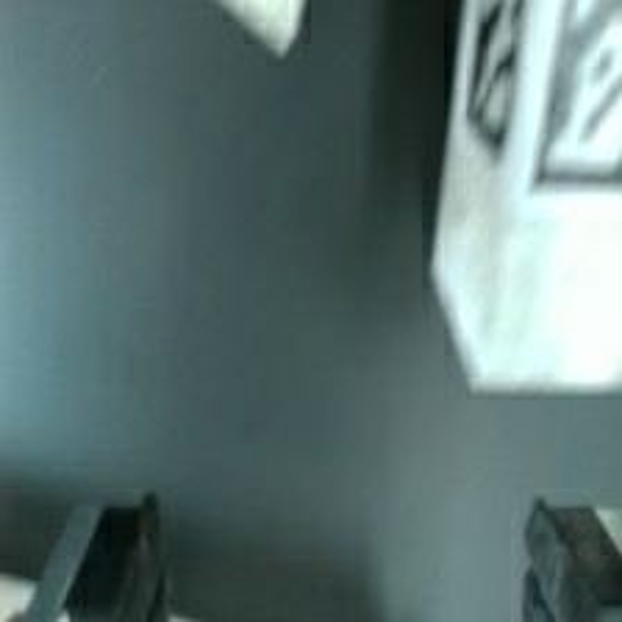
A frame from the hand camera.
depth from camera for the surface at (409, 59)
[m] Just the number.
0.098
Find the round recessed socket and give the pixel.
no round recessed socket visible
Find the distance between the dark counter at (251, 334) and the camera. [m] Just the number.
0.114
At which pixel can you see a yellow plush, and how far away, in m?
no yellow plush visible
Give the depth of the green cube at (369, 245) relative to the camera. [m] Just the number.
can't see any green cube
